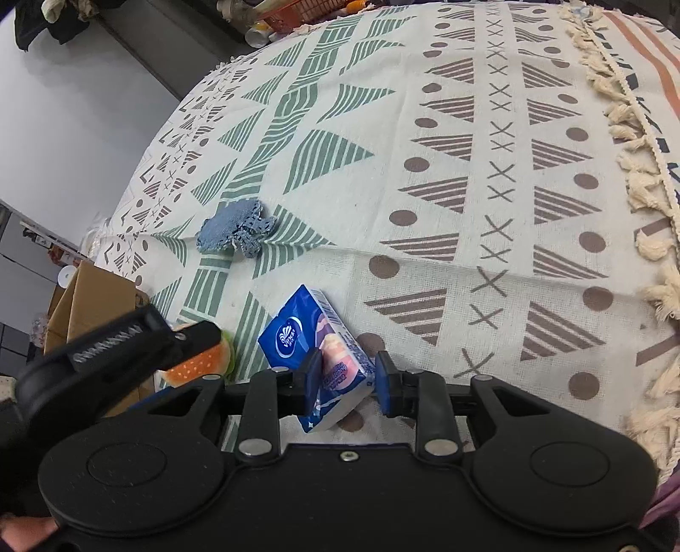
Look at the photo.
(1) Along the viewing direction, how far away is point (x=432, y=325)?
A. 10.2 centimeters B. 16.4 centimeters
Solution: B
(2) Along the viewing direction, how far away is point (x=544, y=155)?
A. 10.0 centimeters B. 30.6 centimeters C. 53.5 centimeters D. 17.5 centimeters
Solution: D
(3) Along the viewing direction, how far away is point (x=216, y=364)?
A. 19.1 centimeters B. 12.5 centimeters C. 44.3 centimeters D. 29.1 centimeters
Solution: A
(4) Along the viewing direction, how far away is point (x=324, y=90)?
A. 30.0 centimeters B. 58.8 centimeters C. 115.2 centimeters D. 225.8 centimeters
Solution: A
